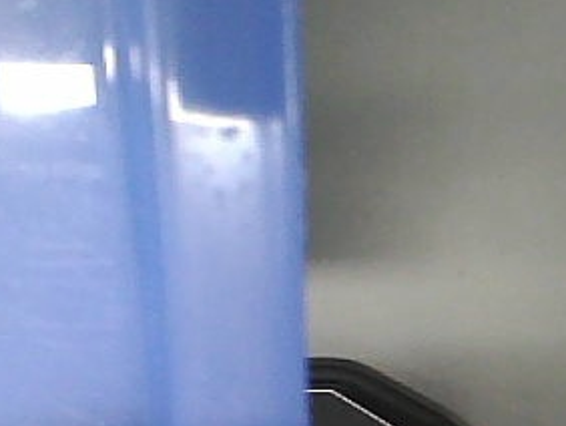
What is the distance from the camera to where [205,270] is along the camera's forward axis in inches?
3.56

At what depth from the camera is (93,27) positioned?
0.431 feet

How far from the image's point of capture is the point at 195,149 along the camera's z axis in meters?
0.09

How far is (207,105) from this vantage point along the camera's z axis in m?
0.09

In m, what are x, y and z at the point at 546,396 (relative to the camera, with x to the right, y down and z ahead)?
(0.246, 0.172, 0.932)

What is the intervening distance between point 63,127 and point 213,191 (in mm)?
50

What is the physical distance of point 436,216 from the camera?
37.03 inches

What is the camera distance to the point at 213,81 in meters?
0.09

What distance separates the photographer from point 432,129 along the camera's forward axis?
3.082 ft

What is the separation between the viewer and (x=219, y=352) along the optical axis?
9.2cm

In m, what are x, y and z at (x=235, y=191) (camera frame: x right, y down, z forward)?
(-0.004, -0.002, 0.089)

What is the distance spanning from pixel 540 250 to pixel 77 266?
33.09 inches

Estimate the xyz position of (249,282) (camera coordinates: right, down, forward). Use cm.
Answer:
(-0.3, 0.6, 9.0)

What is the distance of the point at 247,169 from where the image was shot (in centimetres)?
8.8

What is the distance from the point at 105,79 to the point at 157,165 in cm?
4.3
